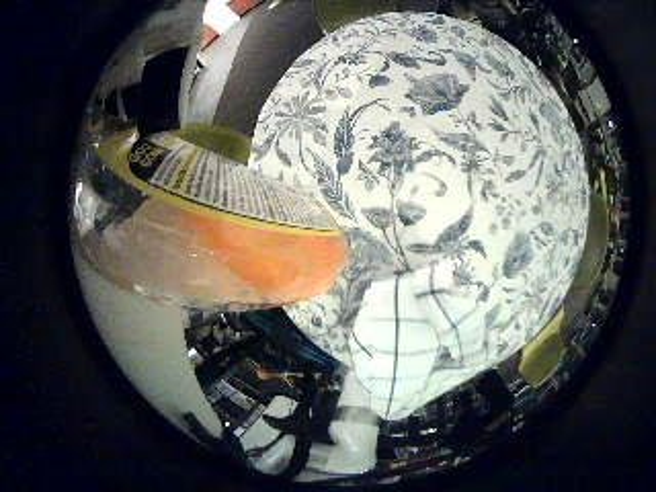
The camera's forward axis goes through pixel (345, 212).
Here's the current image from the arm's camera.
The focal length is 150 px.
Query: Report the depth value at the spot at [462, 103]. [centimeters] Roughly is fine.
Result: 19 centimetres.
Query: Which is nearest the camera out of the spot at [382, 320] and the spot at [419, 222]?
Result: The spot at [382, 320].
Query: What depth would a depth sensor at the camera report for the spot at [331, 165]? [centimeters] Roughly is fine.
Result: 23 centimetres.
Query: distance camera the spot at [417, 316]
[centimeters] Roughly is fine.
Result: 13 centimetres.
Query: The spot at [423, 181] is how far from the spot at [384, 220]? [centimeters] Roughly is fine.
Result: 8 centimetres.
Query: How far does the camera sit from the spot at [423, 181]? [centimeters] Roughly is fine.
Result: 20 centimetres.
